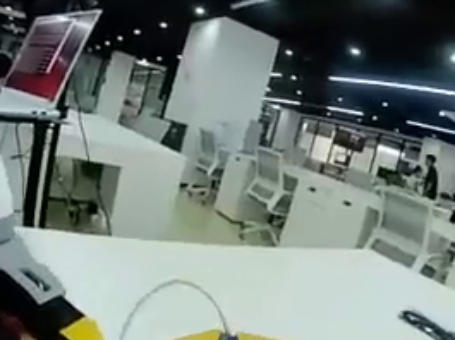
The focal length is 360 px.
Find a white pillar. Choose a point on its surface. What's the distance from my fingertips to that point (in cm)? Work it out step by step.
Where the fingertips would meet: pixel (258, 326), depth ≈ 12.8 cm
White pillar: pixel (227, 57), depth ≈ 493.7 cm
Ahead = object depth − fingertip depth = 493.7 − 12.8 = 480.9 cm
Right of the fingertips ≈ -2.0 cm
Down from the fingertips ≈ -177.0 cm
Total distance = √(ahead² + right² + down²) = √(480.9² + (-2.0)² + (-177.0)²) = 512.4 cm
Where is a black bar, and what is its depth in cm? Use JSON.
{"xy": [42, 134], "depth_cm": 90.9}
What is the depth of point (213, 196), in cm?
459.9
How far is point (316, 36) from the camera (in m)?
4.929
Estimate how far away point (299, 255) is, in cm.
89.8
